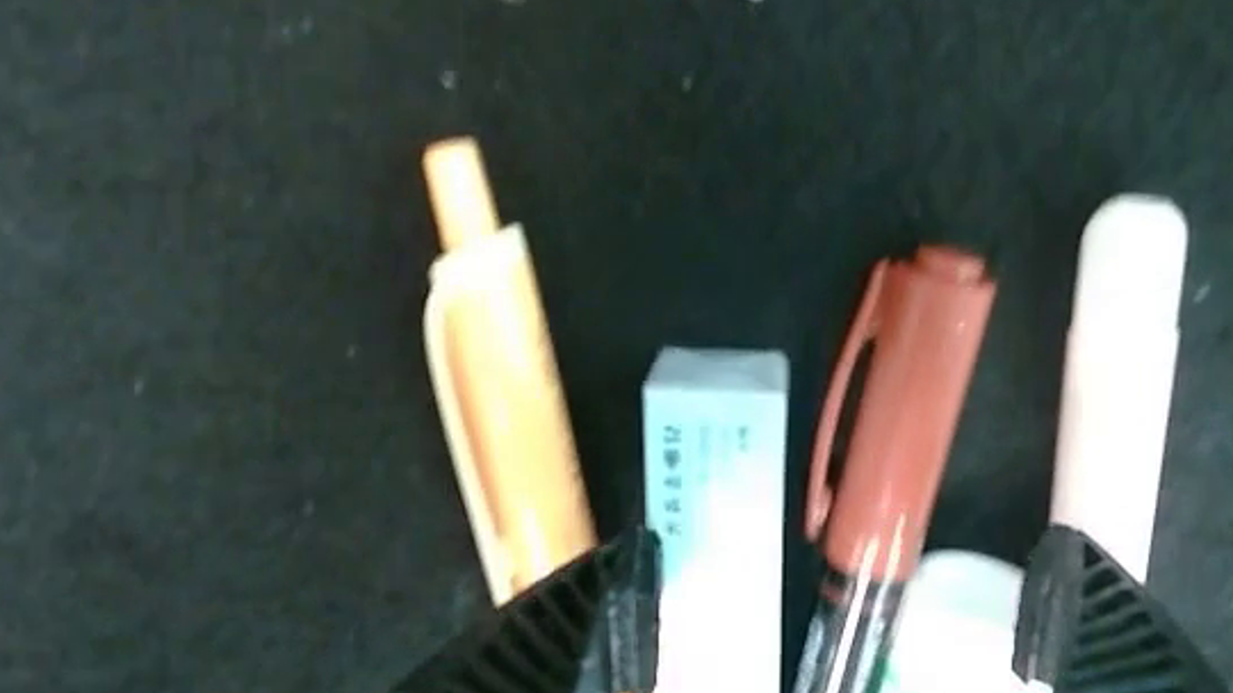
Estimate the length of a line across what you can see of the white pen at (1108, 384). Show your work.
True size: about 1.4 cm
Endpoints: (1062, 379), (1171, 391)
Size in pixels = sqrt((1171 - 1062)^2 + (391 - 379)^2) = 110 px
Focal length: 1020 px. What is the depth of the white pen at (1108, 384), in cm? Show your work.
Depth = focal length * true size / size in pixels = 1020 * 1.4 / 110 = 13.0 cm
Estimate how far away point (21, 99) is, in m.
0.115
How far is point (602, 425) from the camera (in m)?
0.136
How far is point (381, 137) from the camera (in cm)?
12.0
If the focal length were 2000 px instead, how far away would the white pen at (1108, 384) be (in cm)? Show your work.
Depth = focal length * true size / size in pixels = 2000 * 1.4 / 110 = 25.5 cm
